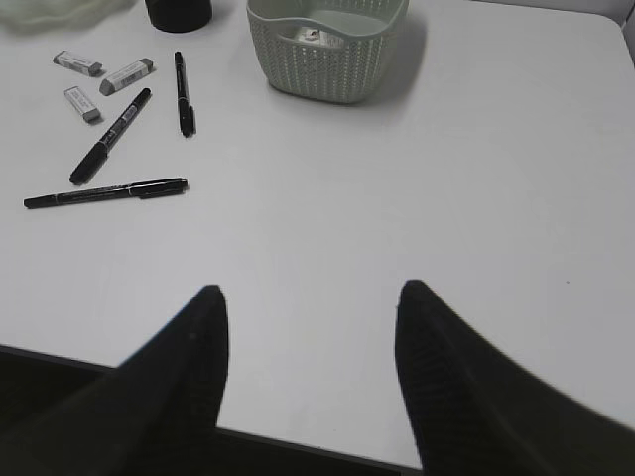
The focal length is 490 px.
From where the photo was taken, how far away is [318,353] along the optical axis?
34.6 cm

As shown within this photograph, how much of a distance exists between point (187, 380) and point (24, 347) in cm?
32.8

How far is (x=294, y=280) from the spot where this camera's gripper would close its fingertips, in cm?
26.3

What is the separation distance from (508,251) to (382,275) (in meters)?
0.107

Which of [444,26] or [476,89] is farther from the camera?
[444,26]

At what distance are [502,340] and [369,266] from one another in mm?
111

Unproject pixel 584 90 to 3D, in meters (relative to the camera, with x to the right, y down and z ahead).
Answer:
(0.288, -0.140, 0.533)

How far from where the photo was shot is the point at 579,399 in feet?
1.077

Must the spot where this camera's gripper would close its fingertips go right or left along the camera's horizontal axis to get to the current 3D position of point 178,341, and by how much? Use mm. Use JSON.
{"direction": "left", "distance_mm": 25}

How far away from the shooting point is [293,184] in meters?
0.444

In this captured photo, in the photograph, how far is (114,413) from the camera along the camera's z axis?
2.72 inches

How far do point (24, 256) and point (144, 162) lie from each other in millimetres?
129

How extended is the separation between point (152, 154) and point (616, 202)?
1.399ft

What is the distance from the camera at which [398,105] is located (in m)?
0.514

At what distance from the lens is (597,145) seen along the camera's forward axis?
1.573ft

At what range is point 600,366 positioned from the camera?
13.47 inches

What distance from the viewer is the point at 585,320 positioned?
363mm

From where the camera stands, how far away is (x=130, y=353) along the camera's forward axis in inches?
13.65

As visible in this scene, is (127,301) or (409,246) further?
(409,246)

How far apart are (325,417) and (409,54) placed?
16.59 inches

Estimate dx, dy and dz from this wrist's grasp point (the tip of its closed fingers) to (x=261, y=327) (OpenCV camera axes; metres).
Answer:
(-0.042, 0.054, 0.237)

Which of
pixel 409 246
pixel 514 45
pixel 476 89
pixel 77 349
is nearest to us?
pixel 77 349

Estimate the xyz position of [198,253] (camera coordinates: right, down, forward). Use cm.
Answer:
(-9.9, 2.8, 39.8)

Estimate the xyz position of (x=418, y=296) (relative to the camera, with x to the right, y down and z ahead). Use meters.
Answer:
(0.022, 0.017, 0.111)

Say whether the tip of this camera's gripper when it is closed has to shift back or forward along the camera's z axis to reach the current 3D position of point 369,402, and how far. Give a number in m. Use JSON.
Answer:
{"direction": "forward", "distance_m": 0.205}

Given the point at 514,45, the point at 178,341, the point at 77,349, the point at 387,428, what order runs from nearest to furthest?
1. the point at 178,341
2. the point at 387,428
3. the point at 77,349
4. the point at 514,45
